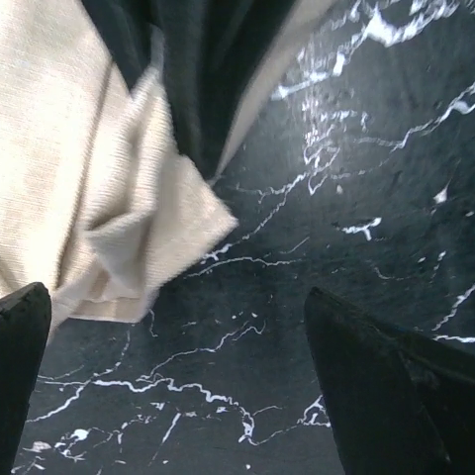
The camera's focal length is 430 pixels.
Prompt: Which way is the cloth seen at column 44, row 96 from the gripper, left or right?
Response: left

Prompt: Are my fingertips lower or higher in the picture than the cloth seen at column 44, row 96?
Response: lower

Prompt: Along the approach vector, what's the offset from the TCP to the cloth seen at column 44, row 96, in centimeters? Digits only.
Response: 7.3

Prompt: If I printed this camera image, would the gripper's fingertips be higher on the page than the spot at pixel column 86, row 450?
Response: yes

